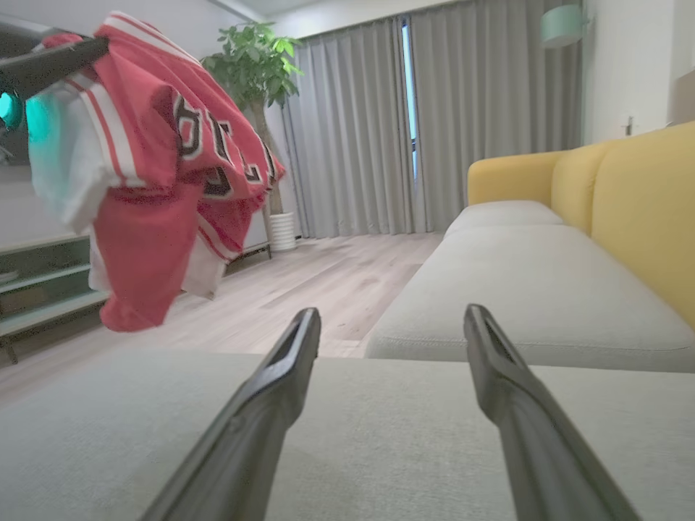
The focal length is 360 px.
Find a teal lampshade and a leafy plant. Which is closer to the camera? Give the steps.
Teal lampshade: pixel (562, 22), depth ≈ 258.2 cm
Leafy plant: pixel (255, 61), depth ≈ 293.5 cm
Depths: 258.2 < 293.5
Closer to the camera: teal lampshade
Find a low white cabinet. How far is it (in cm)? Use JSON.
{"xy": [5, 283], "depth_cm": 159.2}
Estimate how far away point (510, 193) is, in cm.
267.6
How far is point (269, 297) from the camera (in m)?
2.143
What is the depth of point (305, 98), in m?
3.858
